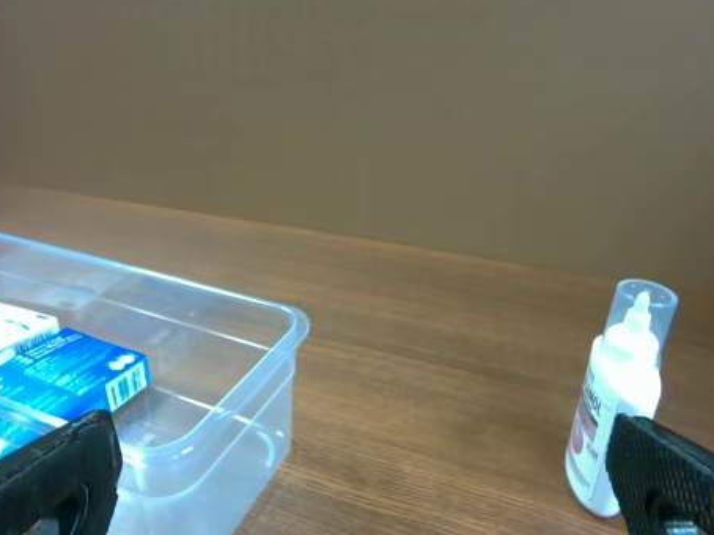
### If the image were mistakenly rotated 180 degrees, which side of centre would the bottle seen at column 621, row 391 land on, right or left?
Left

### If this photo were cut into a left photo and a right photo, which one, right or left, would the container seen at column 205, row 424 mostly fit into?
Left

